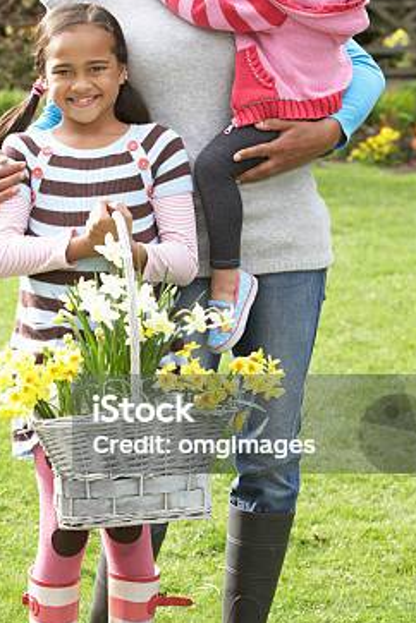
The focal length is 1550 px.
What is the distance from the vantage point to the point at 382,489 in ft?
15.4

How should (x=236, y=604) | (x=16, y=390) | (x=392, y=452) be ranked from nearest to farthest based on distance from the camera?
(x=16, y=390) < (x=236, y=604) < (x=392, y=452)

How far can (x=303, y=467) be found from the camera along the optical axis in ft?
16.0

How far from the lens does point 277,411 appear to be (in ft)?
10.1

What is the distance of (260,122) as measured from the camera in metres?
2.91

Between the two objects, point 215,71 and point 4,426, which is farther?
point 4,426

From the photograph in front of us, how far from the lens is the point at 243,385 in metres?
2.73

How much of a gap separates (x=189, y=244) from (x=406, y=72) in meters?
12.9

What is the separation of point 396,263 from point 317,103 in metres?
4.82

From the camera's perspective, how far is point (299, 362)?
309cm

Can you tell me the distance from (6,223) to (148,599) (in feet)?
2.52

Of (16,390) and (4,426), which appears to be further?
(4,426)

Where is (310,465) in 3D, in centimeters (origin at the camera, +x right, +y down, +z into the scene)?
(32, 48, 487)

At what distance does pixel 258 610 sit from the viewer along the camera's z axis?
3.25 metres

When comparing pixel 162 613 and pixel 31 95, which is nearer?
pixel 31 95

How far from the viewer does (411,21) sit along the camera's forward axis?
1552 centimetres

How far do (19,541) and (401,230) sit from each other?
469 cm

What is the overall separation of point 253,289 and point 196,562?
1301 mm

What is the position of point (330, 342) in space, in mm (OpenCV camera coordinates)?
(495, 124, 6274)

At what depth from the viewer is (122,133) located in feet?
9.42

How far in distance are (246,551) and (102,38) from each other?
1.10 meters

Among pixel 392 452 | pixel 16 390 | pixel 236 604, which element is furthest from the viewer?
pixel 392 452

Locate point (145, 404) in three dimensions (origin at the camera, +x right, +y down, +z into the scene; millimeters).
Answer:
(-104, 154, 2573)
